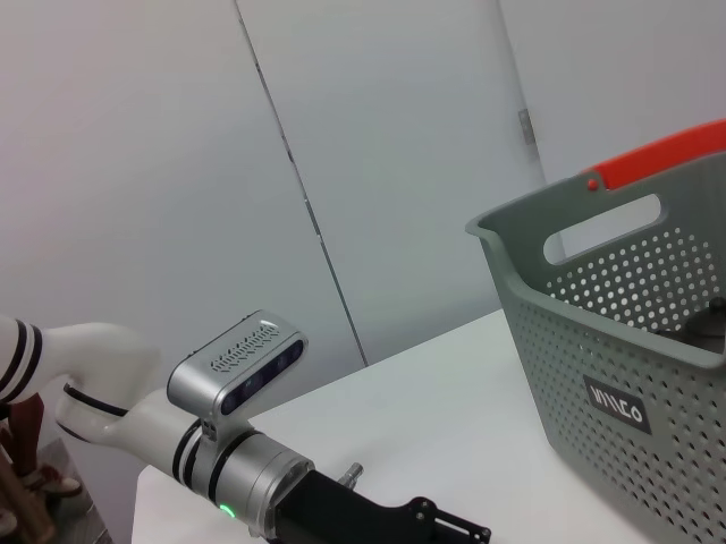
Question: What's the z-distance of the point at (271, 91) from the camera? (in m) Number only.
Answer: 0.835

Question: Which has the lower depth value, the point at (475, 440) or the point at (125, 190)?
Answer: point at (475, 440)

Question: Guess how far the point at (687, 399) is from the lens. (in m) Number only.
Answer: 0.322

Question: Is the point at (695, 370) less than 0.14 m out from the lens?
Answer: No.

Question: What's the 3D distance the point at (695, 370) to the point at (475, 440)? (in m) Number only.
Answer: 0.315

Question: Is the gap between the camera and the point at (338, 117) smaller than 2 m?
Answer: Yes.

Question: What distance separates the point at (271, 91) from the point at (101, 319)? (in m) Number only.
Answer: 0.354

